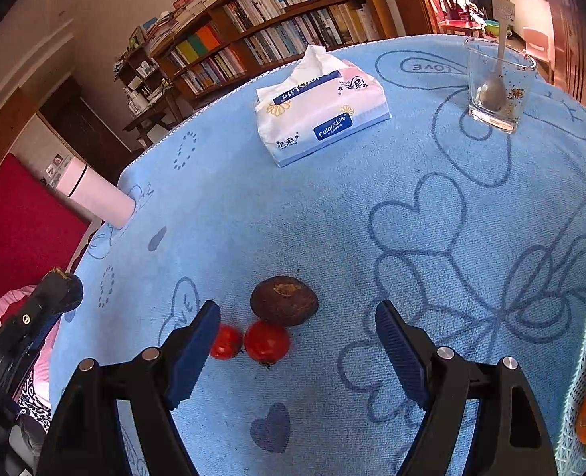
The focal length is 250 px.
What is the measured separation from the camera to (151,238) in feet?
0.927

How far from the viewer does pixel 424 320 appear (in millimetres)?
120

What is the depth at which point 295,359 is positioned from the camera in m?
0.143

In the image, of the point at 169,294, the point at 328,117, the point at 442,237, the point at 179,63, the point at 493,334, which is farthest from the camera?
the point at 179,63

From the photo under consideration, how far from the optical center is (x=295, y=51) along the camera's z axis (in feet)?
3.317

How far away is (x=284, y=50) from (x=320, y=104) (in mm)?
1219

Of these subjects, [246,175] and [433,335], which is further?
[246,175]

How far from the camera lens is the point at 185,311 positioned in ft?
0.665

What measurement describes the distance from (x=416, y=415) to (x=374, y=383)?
0.108 feet

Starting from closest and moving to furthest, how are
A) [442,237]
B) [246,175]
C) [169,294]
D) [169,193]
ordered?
[442,237]
[169,294]
[246,175]
[169,193]

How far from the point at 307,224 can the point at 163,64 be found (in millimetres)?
2055

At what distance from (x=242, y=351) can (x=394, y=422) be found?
4.45 inches

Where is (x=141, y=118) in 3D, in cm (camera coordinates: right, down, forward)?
(-142.1, -112.1, 178.2)

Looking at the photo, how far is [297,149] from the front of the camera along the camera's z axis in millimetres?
220

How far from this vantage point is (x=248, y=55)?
1.127 metres

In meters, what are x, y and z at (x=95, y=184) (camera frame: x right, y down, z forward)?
(-0.329, -0.090, 0.304)

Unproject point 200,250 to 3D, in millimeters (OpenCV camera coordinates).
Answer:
(-91, 12, 229)

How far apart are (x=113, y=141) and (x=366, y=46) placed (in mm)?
4919

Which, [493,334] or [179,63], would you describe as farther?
[179,63]

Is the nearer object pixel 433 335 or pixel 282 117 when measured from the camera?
pixel 433 335

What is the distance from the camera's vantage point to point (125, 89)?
1.904 m

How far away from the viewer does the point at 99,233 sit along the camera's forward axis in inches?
14.64

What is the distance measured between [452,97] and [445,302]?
0.218 m
